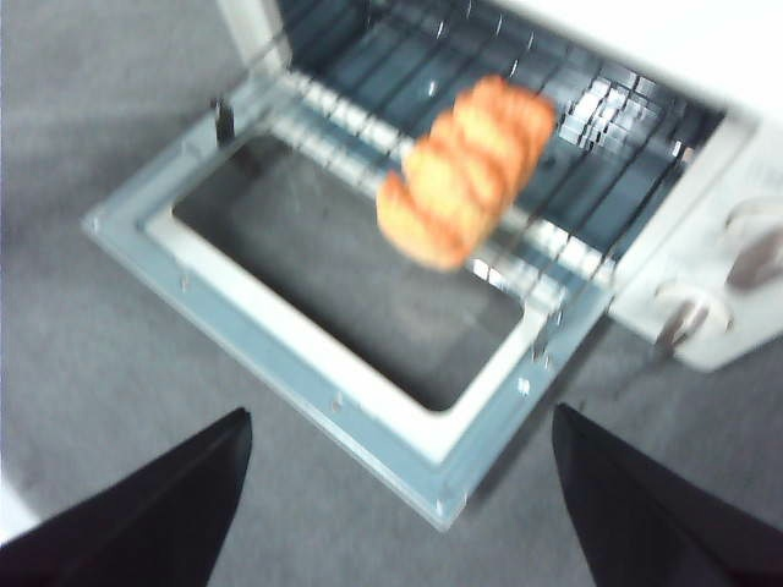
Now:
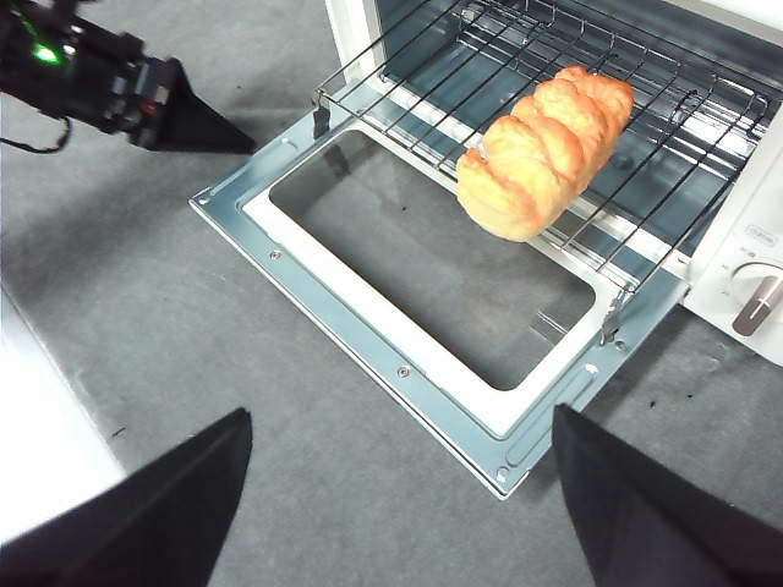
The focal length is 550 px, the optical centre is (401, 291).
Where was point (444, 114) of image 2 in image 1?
[365, 115]
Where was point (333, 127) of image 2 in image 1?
[239, 131]
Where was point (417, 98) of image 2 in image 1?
[333, 96]
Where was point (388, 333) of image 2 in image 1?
[317, 362]
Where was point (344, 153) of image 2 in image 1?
[254, 153]
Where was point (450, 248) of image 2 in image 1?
[376, 257]
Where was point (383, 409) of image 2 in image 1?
[317, 435]
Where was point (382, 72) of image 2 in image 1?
[289, 63]
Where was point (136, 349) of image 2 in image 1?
[40, 390]
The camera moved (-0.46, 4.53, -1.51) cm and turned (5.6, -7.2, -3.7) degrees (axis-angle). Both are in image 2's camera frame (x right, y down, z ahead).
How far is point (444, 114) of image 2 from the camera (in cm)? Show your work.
In image 1: (365, 115)
Lens distortion: small
Without the rotation = (365, 115) rotated by (-5.6, 7.2, 3.7) degrees = (444, 173)
Shift in y = 173 − 114 = 59 px
Pixels from centre = 173 − 291 = -118 px
Depth = (focal length × move down − pixels from centre × move ahead) / shift = (550 × 4.53 − (-118) × (-1.51)) / 59 = (2491.5 − 178.18) / 59 = 2313.32 / 59 = 39.2 cm
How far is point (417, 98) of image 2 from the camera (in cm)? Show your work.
In image 1: (333, 96)
Lens distortion: small
Without the rotation = (333, 96) rotated by (-5.6, 7.2, 3.7) degrees = (414, 154)
Shift in y = 154 − 98 = 56 px
Pixels from centre = 154 − 291 = -137 px
Depth = (focal length × move down − pixels from centre × move ahead) / shift = (550 × 4.53 − (-137) × (-1.51)) / 56 = (2491.5 − 206.87) / 56 = 2284.63 / 56 = 40.8 cm
